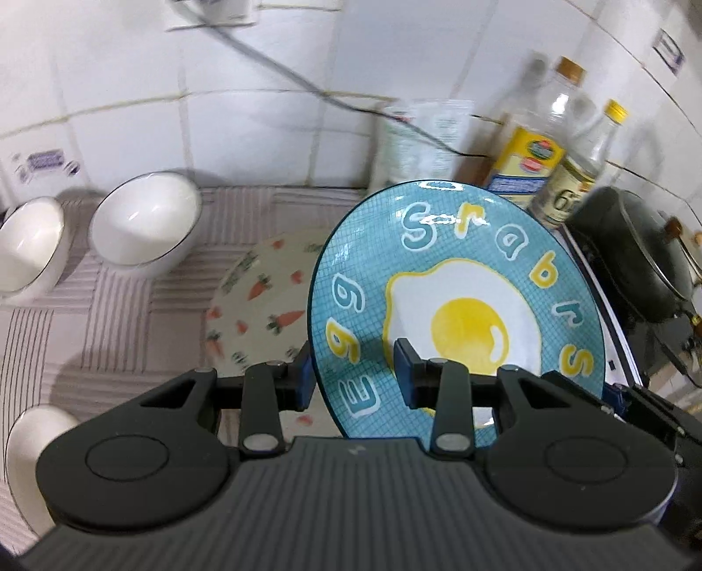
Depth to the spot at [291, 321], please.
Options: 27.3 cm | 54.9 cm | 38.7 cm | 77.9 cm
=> 27.3 cm
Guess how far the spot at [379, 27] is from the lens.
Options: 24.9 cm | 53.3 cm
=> 24.9 cm
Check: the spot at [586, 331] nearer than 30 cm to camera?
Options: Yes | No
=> Yes
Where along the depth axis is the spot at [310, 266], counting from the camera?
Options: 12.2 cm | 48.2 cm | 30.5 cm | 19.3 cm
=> 30.5 cm
